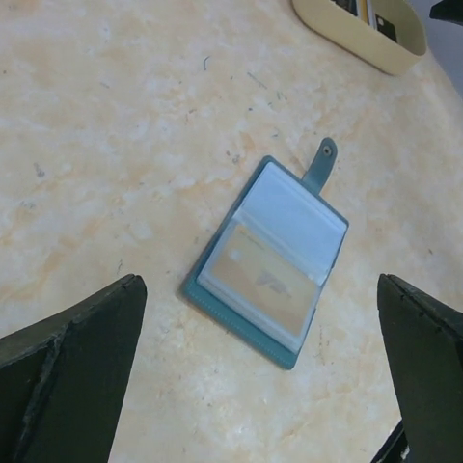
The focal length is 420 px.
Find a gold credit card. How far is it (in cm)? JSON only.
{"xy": [251, 269], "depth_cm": 31.8}
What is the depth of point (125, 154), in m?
0.31
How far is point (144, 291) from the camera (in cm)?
15.3
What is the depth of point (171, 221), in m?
0.31
